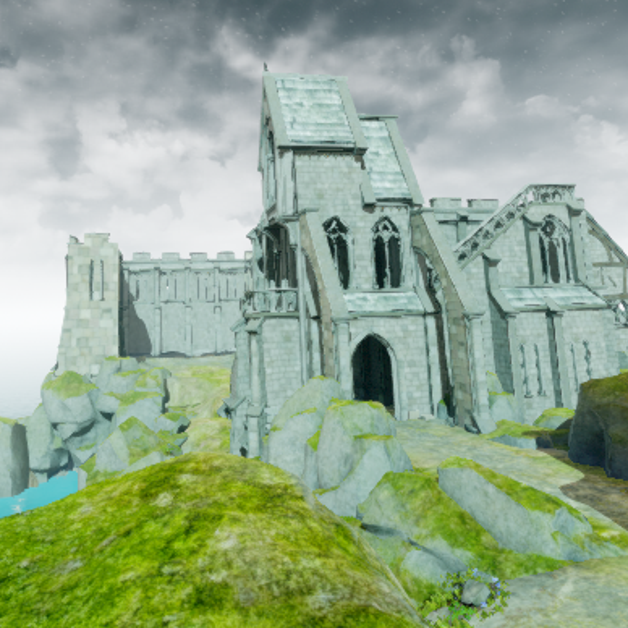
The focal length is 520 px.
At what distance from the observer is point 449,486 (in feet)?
55.3

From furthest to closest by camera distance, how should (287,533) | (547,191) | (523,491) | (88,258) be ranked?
(88,258), (547,191), (523,491), (287,533)

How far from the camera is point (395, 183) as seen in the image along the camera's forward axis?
104ft

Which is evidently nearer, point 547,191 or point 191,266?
point 547,191

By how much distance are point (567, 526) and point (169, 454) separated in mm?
21357

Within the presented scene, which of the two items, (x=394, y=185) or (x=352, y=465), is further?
(x=394, y=185)

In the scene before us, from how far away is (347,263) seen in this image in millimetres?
33699

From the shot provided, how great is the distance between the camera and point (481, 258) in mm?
34090

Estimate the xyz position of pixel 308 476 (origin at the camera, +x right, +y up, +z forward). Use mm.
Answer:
(-401, -6201, 21627)

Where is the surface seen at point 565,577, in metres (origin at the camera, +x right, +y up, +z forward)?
(5.40, -5.66, 13.41)

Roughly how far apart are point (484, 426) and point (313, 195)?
1479 centimetres

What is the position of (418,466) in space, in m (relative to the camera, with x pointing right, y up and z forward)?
(3.82, -5.70, 21.90)

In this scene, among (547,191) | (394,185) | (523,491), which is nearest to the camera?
(523,491)

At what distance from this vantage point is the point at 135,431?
102 feet

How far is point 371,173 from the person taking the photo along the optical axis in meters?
31.6

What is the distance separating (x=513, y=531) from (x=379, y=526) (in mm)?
3798

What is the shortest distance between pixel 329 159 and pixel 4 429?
33.4 meters

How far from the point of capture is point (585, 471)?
21474 mm

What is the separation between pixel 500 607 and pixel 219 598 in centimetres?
1218

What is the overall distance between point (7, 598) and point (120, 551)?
1.30 ft

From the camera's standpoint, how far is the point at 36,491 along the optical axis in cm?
4216

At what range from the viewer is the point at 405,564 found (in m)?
15.9
